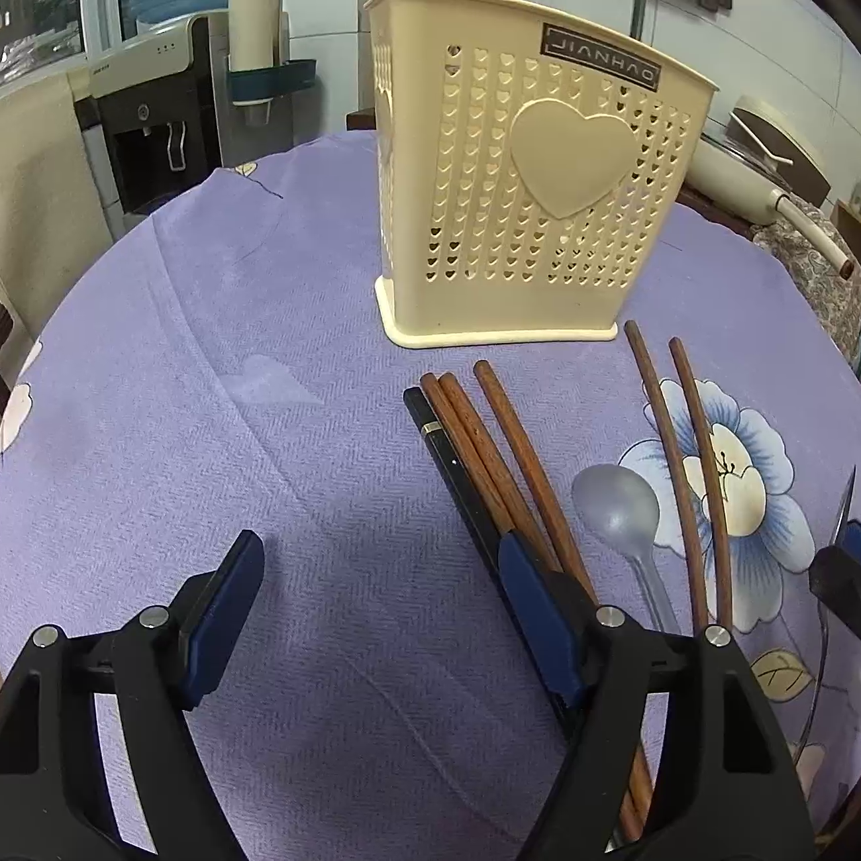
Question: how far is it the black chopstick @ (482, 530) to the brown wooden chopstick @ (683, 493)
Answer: I'd say 3.8 inches.

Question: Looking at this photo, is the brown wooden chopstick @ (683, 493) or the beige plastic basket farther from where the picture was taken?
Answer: The more distant is the brown wooden chopstick.

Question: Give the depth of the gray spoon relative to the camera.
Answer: 5.5 inches or so.

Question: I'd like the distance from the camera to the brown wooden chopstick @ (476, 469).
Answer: Somewhere near 5.6 inches.

